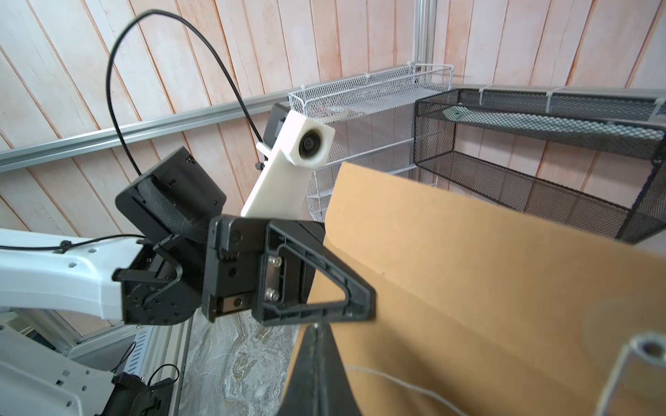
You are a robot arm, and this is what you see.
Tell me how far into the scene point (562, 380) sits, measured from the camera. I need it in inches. 2.7 inches.
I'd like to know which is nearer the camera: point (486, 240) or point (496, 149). Point (486, 240).
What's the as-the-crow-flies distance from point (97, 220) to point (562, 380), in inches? 28.7 inches.
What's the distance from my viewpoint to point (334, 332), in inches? 5.3 inches.
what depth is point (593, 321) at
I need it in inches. 2.5 inches.
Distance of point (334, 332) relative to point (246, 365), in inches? 17.8 inches.
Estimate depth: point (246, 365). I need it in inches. 19.0 inches.
